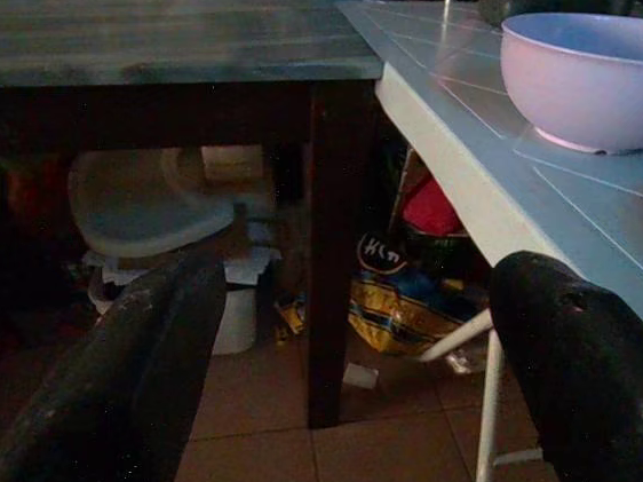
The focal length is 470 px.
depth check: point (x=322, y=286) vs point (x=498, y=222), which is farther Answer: point (x=322, y=286)
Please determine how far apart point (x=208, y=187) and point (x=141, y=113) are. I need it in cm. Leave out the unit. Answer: 50.5
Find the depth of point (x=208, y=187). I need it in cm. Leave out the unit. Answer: 93.2
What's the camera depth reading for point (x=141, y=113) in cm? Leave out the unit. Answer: 43.1
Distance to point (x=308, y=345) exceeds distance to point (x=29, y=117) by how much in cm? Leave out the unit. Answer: 29.3
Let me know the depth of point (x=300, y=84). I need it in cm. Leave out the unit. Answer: 44.3
